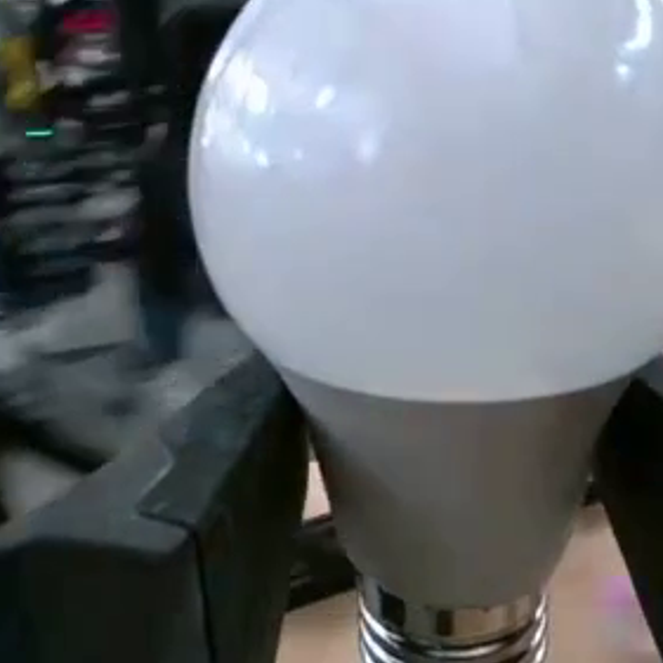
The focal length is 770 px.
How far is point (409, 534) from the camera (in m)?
0.088
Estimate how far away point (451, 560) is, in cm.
9.0
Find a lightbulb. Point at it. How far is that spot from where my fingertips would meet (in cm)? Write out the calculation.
Where the fingertips would meet: pixel (436, 367), depth ≈ 10.9 cm
Lightbulb: pixel (461, 175), depth ≈ 6.9 cm
Forward = object depth − fingertip depth = 6.9 − 10.9 = -4.0 cm
Right of the fingertips ≈ -0.2 cm
Down from the fingertips ≈ -2.4 cm
Distance = √(forward² + right² + down²) = √((-4.0)² + (-0.2)² + (-2.4)²) = 4.7 cm
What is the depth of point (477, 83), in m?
0.068
